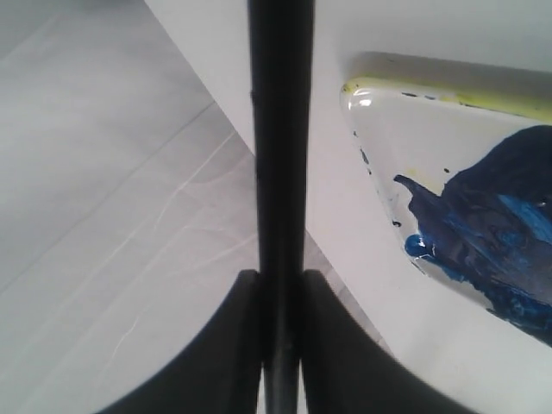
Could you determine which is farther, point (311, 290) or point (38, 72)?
point (38, 72)

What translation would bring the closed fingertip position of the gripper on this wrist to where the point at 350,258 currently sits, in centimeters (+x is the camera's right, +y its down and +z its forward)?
(9.0, 5.5, 40.1)

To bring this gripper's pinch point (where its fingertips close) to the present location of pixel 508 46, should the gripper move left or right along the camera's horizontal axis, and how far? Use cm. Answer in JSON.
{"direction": "right", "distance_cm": 8.0}

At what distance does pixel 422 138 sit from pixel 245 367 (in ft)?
0.583

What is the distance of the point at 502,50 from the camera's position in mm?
155

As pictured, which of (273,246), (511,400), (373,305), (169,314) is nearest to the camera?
(273,246)

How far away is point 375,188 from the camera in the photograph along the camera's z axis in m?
0.287

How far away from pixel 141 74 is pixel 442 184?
344 mm

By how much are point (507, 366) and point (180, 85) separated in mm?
437

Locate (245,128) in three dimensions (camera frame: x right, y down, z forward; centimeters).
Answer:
(-3.3, -6.4, 45.8)

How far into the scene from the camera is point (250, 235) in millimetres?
614

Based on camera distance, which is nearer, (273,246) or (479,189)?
(273,246)

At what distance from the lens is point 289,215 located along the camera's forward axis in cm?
8.9

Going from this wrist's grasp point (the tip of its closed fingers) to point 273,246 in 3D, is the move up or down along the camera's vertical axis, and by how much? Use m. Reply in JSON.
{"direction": "up", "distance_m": 0.019}

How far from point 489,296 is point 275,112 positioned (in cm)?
27.8

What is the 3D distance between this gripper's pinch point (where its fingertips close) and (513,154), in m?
0.127

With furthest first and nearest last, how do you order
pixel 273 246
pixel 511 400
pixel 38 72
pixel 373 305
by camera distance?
pixel 373 305 > pixel 511 400 > pixel 38 72 > pixel 273 246

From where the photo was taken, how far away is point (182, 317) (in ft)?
1.932

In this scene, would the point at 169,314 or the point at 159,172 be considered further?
the point at 169,314

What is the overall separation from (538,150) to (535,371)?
10.42 inches

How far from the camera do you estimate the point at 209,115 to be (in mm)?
522

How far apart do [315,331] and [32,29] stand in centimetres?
41.0

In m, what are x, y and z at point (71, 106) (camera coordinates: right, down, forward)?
(-0.206, -0.082, 0.432)

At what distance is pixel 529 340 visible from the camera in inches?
12.33

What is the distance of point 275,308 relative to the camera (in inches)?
3.97

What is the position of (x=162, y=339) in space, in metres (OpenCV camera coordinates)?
(-0.154, 0.206, 0.580)

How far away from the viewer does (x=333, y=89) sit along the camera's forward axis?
10.24 inches
